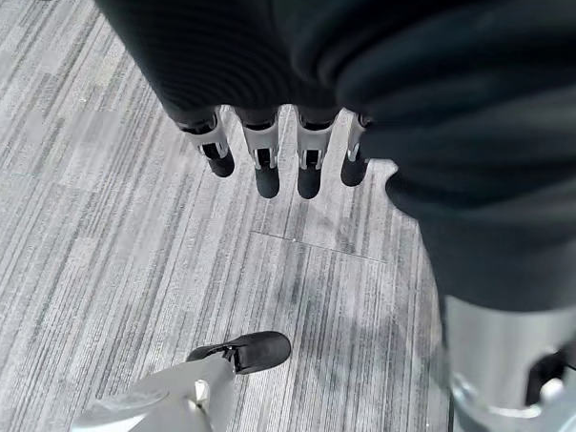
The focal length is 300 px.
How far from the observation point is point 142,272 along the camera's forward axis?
483 mm

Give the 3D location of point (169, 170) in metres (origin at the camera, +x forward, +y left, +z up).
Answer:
(0.541, 0.212, 0.081)

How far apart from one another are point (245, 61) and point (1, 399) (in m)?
0.594

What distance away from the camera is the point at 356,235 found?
1.878 feet

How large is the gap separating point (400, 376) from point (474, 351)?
0.480m

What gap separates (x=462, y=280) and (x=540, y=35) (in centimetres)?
4.9

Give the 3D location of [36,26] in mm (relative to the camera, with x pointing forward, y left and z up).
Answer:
(575, 467, 352)

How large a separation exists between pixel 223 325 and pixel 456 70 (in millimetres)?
501

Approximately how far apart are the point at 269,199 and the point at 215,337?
0.847 feet

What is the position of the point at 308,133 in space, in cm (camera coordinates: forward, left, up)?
(11.9, -0.8, 3.2)

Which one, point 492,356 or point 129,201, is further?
point 129,201

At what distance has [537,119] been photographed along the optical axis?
0.041 meters

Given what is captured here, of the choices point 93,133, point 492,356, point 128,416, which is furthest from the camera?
point 93,133

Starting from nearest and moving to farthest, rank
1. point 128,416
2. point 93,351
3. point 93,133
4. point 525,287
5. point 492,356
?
1. point 525,287
2. point 492,356
3. point 128,416
4. point 93,351
5. point 93,133

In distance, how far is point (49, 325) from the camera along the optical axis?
1.442 ft

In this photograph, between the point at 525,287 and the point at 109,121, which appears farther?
the point at 109,121

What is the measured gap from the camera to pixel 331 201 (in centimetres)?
58.5

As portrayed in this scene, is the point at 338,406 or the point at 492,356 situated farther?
the point at 338,406

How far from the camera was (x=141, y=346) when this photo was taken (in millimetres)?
452

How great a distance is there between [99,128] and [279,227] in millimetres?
361

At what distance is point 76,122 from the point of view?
53.4cm

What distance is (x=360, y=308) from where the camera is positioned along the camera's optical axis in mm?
531

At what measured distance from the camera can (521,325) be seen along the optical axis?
0.096 m
